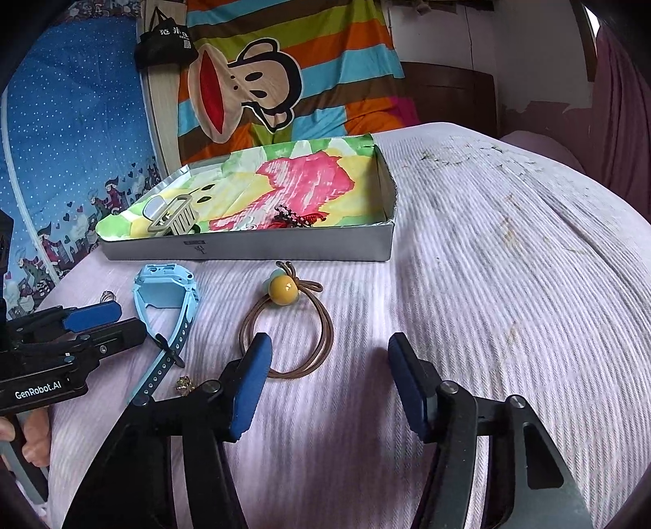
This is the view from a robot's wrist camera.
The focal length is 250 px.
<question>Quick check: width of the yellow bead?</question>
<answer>17 millimetres</answer>
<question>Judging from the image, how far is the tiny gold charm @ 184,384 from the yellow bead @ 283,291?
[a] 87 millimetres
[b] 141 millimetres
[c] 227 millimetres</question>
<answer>a</answer>
